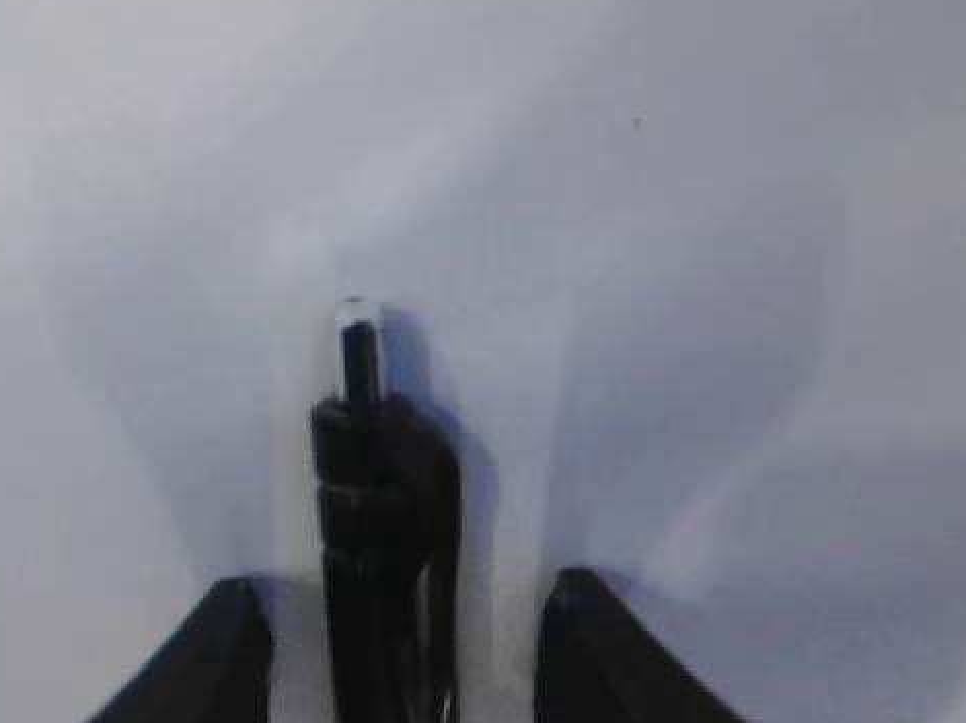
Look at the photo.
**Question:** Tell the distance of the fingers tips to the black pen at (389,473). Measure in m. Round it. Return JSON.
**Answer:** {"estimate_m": 0.02}

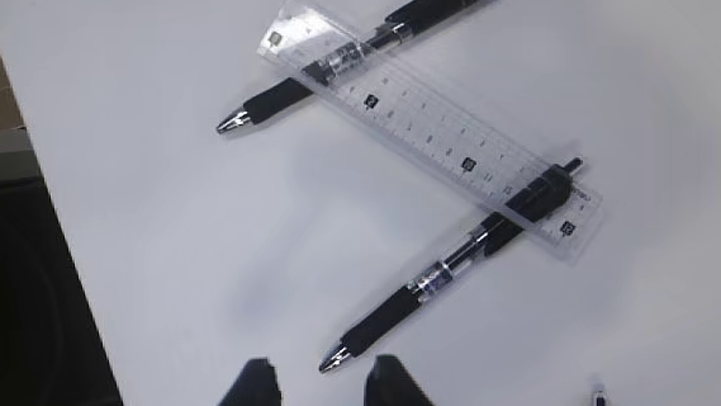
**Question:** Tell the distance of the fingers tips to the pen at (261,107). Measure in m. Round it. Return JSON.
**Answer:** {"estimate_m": 0.18}

